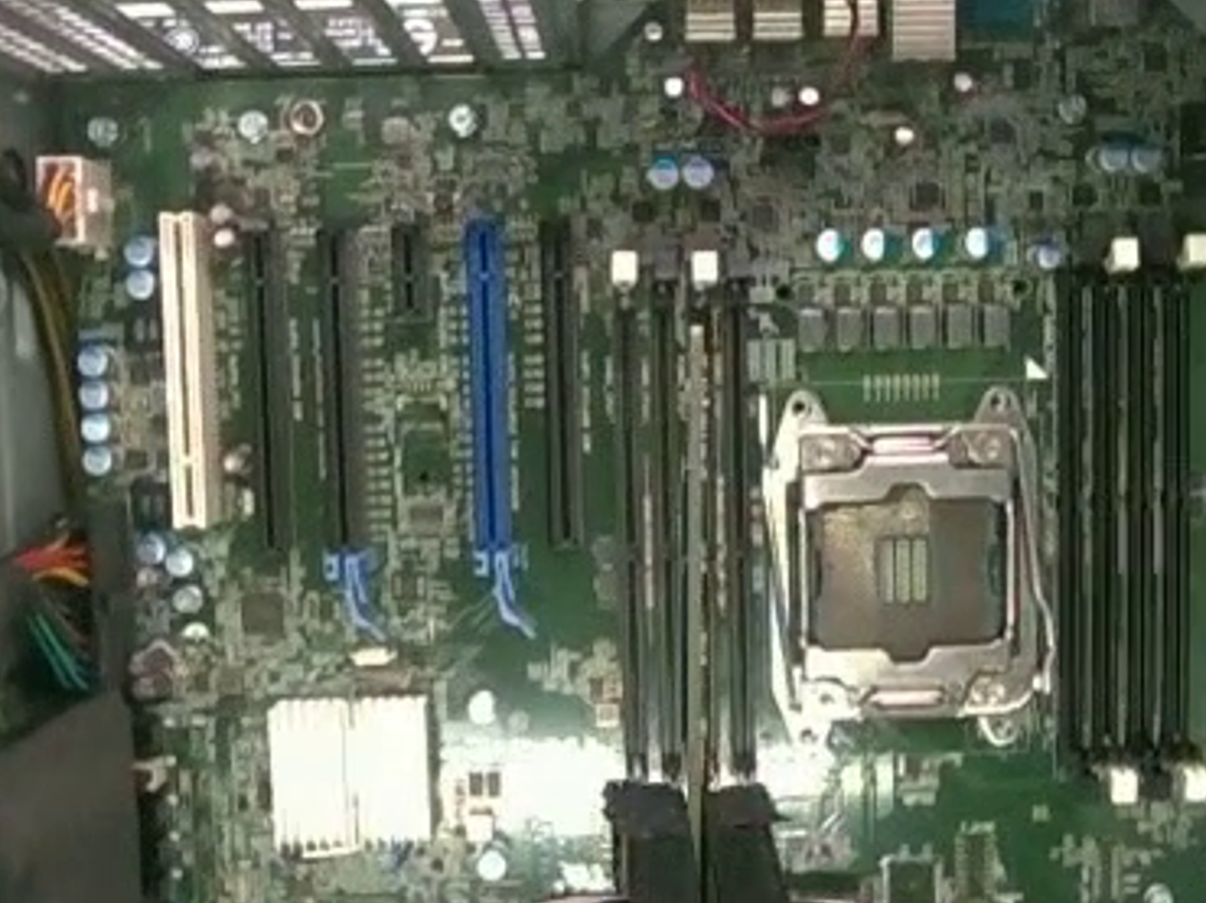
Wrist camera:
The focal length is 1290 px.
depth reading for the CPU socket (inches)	14.5
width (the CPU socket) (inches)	3.0
